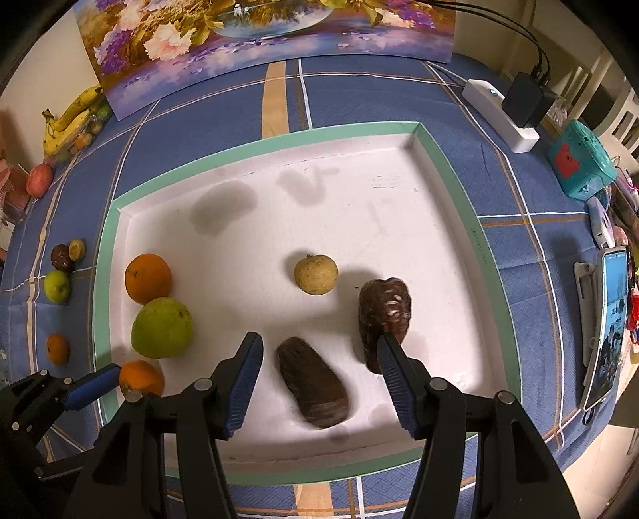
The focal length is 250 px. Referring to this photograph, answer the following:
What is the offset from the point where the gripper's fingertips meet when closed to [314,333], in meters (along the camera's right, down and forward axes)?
(-0.003, 0.000, 0.021)

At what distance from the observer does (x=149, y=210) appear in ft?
0.615

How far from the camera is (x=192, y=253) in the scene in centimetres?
17.1

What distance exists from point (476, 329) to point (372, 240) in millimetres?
99

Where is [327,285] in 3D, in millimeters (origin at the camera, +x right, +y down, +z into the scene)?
(5, 7, 138)

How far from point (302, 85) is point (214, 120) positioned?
10.9 cm

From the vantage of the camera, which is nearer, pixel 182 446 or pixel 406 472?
pixel 182 446

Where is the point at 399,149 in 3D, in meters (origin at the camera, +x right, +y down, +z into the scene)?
(0.071, -0.110, 0.188)

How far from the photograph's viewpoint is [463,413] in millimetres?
56

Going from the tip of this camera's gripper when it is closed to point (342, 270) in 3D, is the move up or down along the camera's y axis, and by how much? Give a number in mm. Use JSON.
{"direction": "up", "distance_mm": 39}

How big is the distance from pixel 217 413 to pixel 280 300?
0.320 ft

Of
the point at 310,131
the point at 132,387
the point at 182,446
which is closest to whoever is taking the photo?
the point at 182,446

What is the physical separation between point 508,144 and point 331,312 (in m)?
0.285

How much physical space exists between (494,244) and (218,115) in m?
0.305

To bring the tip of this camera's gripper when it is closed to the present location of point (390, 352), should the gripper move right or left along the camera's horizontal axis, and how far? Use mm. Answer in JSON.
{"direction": "right", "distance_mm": 29}

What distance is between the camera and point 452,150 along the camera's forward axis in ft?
0.616

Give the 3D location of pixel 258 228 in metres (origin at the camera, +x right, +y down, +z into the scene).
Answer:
(-0.044, -0.033, 0.173)

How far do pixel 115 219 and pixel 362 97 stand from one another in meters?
0.280

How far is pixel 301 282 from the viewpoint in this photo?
142 mm

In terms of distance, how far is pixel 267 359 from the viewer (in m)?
0.147

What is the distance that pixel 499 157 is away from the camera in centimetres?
18.1

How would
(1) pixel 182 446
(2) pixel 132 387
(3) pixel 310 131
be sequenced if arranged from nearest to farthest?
1. (1) pixel 182 446
2. (2) pixel 132 387
3. (3) pixel 310 131

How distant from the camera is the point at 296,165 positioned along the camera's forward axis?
188 mm

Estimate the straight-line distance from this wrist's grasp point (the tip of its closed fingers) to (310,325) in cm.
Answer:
2.4

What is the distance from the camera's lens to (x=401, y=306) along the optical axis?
0.402ft

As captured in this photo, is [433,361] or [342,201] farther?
[342,201]
